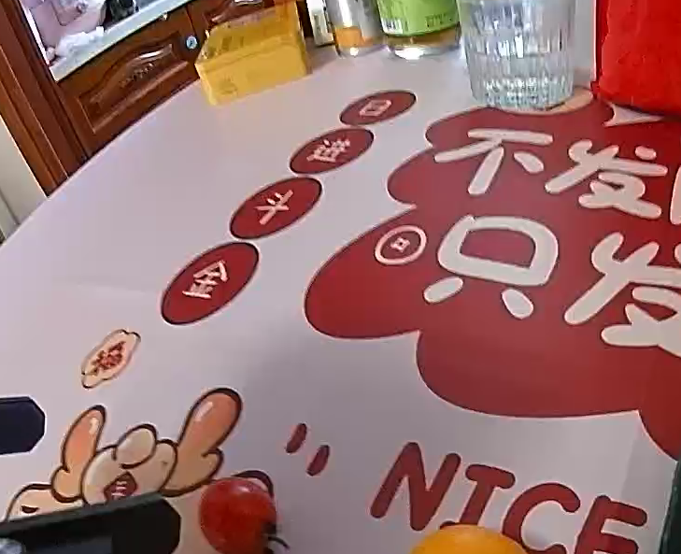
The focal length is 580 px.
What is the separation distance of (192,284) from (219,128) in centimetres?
22.0

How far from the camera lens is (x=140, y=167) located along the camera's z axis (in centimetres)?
48.0

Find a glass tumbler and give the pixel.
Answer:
[517, 44]

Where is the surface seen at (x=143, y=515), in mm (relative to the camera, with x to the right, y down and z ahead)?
(-46, 49, 115)

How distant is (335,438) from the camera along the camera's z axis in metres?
0.21

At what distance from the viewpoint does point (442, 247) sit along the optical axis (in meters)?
0.28

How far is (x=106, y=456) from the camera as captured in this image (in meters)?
0.24

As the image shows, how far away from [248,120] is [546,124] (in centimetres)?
24.5

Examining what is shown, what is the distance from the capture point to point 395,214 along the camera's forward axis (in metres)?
0.31

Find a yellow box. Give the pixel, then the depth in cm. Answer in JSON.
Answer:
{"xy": [252, 53], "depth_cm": 51.4}

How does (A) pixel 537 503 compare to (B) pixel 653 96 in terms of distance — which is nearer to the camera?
(A) pixel 537 503

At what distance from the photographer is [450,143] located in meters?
0.36

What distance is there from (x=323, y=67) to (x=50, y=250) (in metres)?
0.30

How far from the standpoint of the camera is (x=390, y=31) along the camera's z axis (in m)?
0.50

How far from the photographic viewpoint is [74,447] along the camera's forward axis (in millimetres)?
250

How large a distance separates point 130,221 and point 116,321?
115 millimetres

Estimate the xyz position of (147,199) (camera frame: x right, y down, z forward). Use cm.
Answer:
(-14.8, -6.6, 42.2)

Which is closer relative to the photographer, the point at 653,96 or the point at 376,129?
the point at 653,96

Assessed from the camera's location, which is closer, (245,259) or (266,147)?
(245,259)
